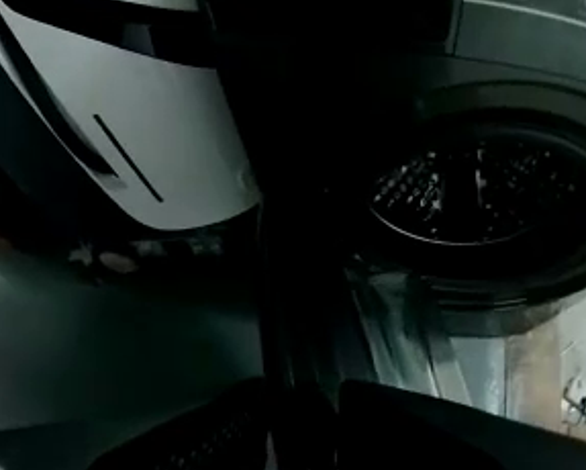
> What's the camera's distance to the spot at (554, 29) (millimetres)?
It's roughly 146 millimetres from the lens.
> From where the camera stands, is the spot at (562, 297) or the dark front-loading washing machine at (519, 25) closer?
Going with the dark front-loading washing machine at (519, 25).
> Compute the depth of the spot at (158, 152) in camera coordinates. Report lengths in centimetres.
Looks like 56.0 centimetres.
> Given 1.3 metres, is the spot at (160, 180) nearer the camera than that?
yes
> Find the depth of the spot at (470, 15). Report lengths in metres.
Its depth is about 0.163 metres.
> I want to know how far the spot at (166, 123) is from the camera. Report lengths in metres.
Around 0.514 metres.
